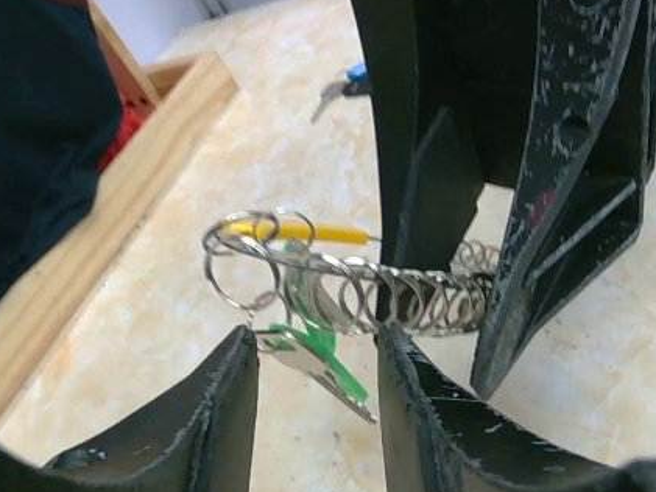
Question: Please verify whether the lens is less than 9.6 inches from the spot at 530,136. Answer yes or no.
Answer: Yes

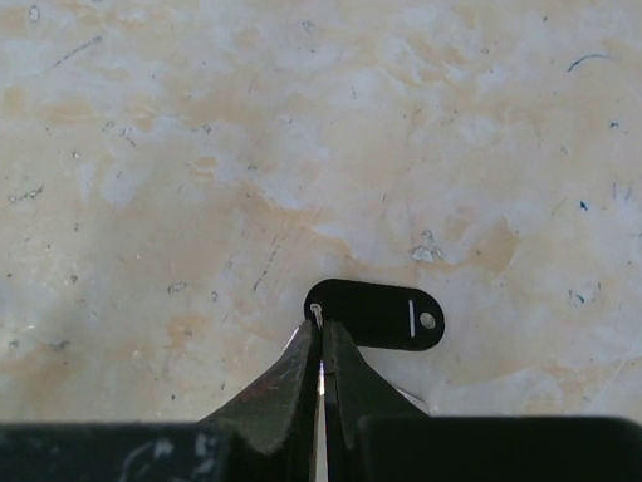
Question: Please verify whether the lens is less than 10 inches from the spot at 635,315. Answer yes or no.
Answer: Yes

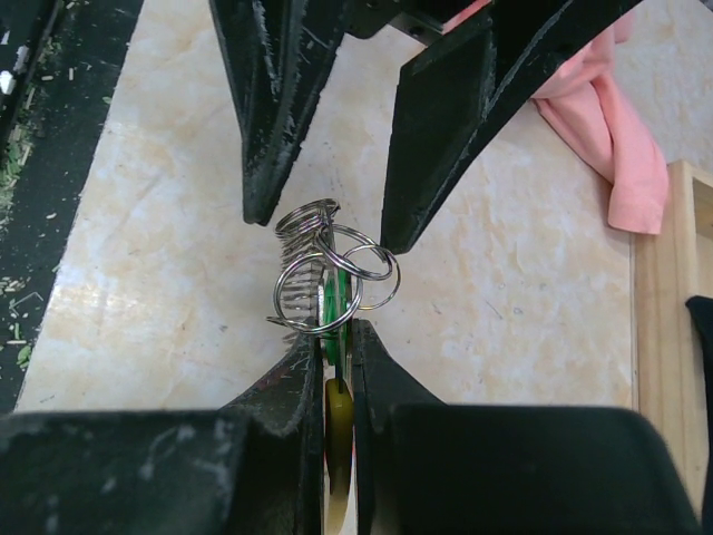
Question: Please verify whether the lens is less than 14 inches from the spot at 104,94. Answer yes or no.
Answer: Yes

